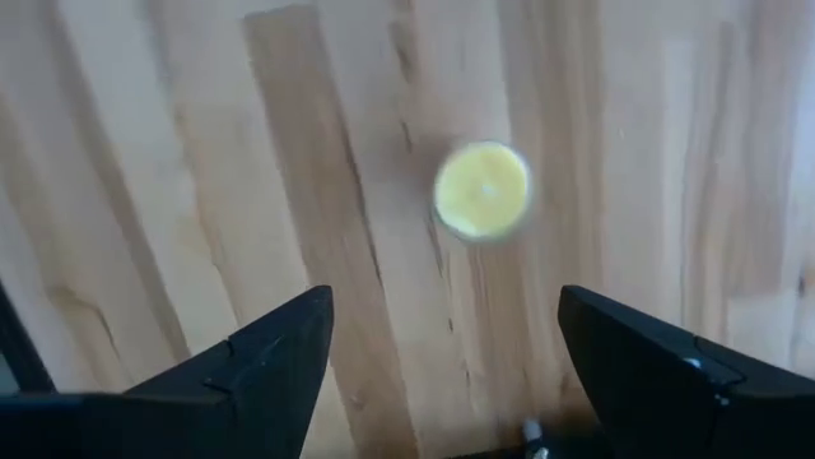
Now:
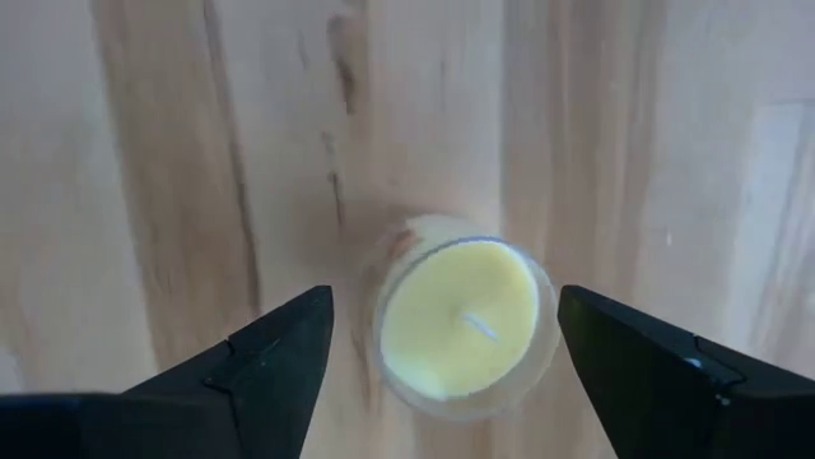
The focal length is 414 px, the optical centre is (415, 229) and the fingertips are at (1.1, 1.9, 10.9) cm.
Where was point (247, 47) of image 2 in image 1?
[342, 49]
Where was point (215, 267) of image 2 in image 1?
[334, 191]
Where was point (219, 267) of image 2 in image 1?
[336, 191]
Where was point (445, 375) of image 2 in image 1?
[477, 223]
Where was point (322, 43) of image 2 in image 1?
[387, 40]
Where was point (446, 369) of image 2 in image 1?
[476, 219]
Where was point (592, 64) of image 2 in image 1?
[556, 34]
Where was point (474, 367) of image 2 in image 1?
[492, 217]
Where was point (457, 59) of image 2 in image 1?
[471, 40]
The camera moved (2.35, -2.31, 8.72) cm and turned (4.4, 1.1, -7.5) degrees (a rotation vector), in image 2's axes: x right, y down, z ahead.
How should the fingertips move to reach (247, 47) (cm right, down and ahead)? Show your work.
Same point in image 1: (342, 49)
Lens distortion: small
Without the rotation = (342, 49) rotated by (-4.4, -1.1, 7.5) degrees = (358, 77)
Parallax in x = 358 - 247 = 111 px
Pixels from centre = 358 - 415 = -57 px
Depth = (focal length × move right - pixels from centre × move ahead) / parallax = (414 × 2.35 - (-57) × 8.72) / 111 = (972.9 - (-497.04)) / 111 = 1469.94 / 111 = 13.2 cm
Right of the camera = (x - centre x) × depth / focal length = (247 - 415) × 13.2 / 414 = -5.4 cm
Down from the camera = (y - centre y) × depth / focal length = (47 - 229) × 13.2 / 414 = -5.8 cm
Offset = (right, down, depth) - fingertips = (-5.4, -5.8, 13.2) - (1.1, 1.9, 10.9) = (-6.5, -7.7, 2.3) cm
Would the fingertips close on that exact spot? no
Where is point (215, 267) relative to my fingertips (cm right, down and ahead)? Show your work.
Same point in image 1: (334, 191)
Lens distortion: small
Without the rotation = (334, 191) rotated by (-4.4, -1.1, 7.5) degrees = (330, 212)
Parallax in x = 330 - 215 = 115 px
Pixels from centre = 330 - 415 = -85 px
Depth = (focal length × move right - pixels from centre × move ahead) / parallax = (414 × 2.35 - (-85) × 8.72) / 115 = (972.9 - (-741.2)) / 115 = 1714.1 / 115 = 14.9 cm
Right of the camera = (x - centre x) × depth / focal length = (215 - 415) × 14.9 / 414 = -7.2 cm
Down from the camera = (y - centre y) × depth / focal length = (267 - 229) × 14.9 / 414 = 1.4 cm
Offset = (right, down, depth) - fingertips = (-7.2, 1.4, 14.9) - (1.1, 1.9, 10.9) = (-8.3, -0.5, 4.0) cm
Would the fingertips close on that exact spot? no
